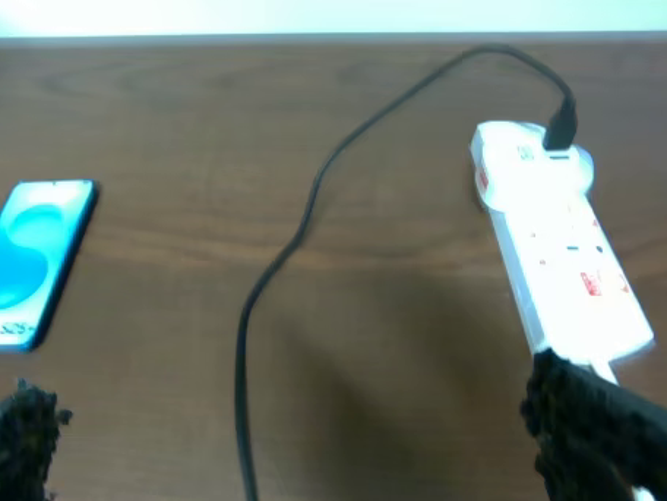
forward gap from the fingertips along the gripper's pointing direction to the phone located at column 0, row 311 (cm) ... 20.0
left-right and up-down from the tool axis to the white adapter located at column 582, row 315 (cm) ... right: 18.1, then down: 8.2
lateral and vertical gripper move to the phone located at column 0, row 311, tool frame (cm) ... left: 18.5, then down: 10.6
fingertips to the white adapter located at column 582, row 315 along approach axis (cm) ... 16.1
